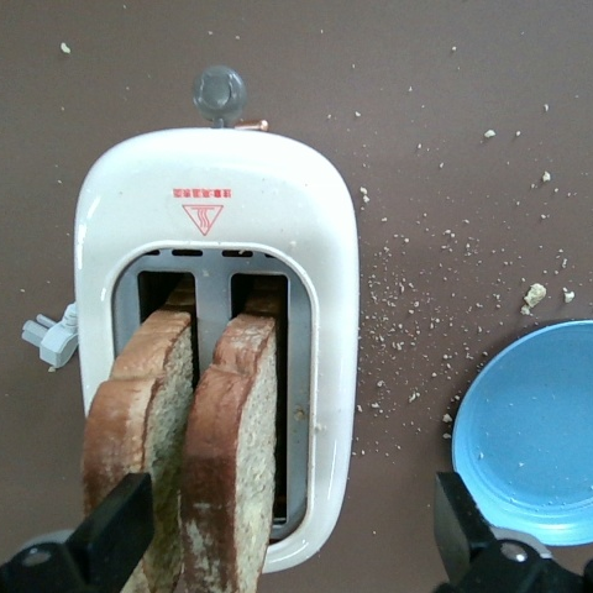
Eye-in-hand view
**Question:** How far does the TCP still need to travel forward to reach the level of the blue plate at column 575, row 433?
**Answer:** 0.230 meters more.

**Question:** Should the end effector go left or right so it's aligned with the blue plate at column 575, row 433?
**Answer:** Should be right.

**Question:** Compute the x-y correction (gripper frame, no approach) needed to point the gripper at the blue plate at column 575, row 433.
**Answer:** It's 0.219 meters right and 0.068 meters down in the gripper's frame.

